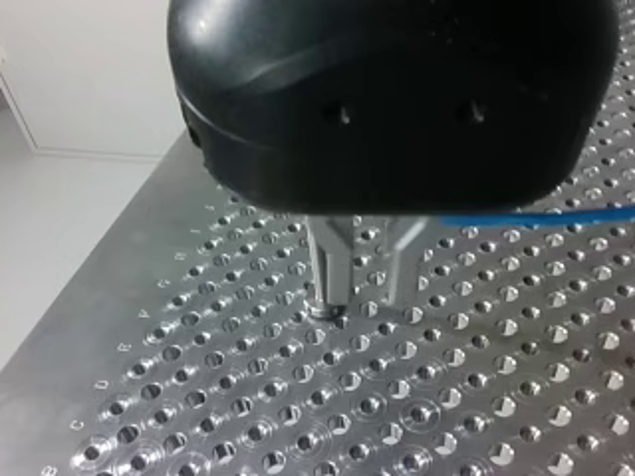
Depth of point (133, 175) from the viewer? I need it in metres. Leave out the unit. 1.584
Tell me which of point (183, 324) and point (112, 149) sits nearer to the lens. point (183, 324)
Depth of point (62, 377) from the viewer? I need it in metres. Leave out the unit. 0.261
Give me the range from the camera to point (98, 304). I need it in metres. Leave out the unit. 0.293
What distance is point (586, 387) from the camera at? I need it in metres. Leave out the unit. 0.235
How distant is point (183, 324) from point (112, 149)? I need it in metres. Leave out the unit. 1.453
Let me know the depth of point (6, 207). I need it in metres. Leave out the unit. 1.543
